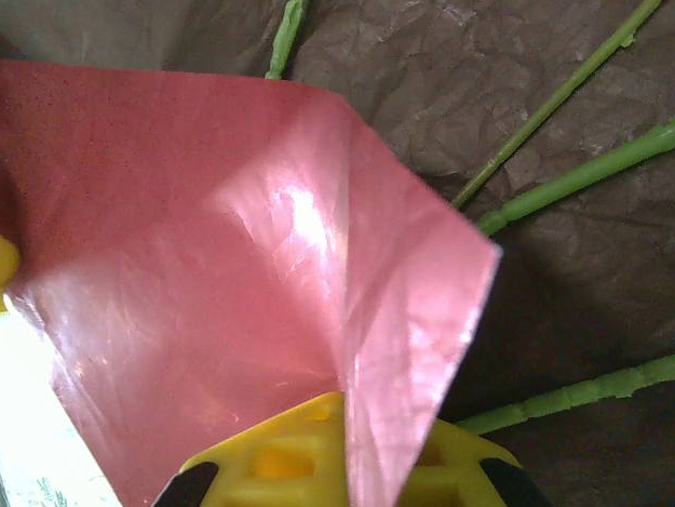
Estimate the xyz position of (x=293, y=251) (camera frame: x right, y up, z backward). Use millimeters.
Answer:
(-14, 1, -130)

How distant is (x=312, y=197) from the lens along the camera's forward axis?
0.413 feet

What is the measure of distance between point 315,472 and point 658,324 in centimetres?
8.5

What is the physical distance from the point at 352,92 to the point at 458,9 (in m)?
0.038

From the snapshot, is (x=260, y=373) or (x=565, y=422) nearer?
(x=565, y=422)

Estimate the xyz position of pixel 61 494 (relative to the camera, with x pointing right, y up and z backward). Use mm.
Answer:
(-134, -117, -204)

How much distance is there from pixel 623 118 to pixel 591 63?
0.62 inches

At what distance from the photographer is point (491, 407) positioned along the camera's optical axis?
0.368 feet

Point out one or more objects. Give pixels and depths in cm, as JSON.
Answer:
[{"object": "thin green stems", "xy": [588, 165], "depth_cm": 10.0}]

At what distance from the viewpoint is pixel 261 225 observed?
0.137 m

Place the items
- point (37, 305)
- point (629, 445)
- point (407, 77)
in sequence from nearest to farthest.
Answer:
point (629, 445) → point (407, 77) → point (37, 305)

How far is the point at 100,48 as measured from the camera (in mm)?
190

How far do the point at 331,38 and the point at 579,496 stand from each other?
0.150 m

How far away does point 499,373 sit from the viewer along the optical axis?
0.111 metres

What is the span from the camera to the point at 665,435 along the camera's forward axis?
0.309ft

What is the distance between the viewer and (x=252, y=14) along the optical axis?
15.3 centimetres

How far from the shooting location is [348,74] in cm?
13.5

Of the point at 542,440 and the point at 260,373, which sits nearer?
the point at 542,440
